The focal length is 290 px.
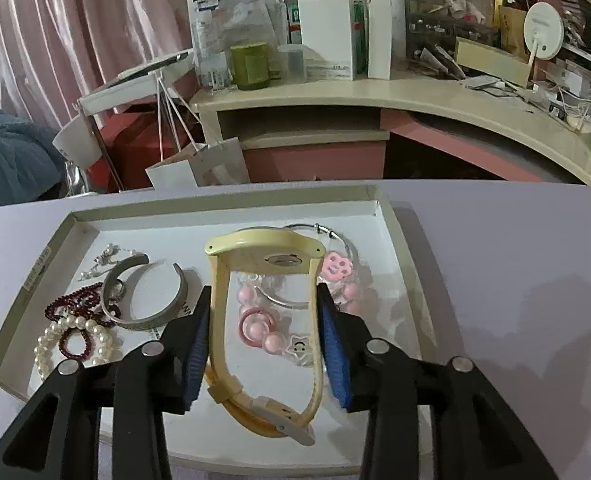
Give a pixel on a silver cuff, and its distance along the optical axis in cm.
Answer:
(143,290), 19.5 cm

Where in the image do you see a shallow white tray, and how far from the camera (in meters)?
(73, 224), 0.233 meters

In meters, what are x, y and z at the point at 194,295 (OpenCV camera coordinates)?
(-0.069, 0.039, 0.190)

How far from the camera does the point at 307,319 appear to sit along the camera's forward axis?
0.569 ft

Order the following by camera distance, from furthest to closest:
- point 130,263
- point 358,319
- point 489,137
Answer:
point 489,137
point 130,263
point 358,319

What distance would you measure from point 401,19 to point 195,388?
85.2 centimetres

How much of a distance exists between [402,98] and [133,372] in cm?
55.8

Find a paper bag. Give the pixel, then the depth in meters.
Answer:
(195, 167), 0.504 meters

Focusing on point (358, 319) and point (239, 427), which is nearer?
point (358, 319)

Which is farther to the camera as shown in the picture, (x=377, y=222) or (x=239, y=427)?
(x=377, y=222)

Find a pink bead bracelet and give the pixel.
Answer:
(266,330)

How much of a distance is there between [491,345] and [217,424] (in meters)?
0.17

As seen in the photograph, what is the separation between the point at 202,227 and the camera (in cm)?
23.6

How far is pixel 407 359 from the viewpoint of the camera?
75mm

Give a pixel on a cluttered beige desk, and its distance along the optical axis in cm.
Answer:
(361, 97), 48.3 cm

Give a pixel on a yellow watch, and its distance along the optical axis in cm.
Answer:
[266, 252], 11.1 cm

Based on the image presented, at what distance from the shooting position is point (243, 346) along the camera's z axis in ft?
0.54

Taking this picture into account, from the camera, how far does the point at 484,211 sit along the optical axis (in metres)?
0.23

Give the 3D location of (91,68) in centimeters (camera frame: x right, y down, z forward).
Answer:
(-65.2, -55.5, 65.1)

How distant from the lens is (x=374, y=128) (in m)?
0.57

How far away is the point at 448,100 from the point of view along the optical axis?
466 mm

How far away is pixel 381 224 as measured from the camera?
0.709ft

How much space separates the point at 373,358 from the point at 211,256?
7.1 centimetres
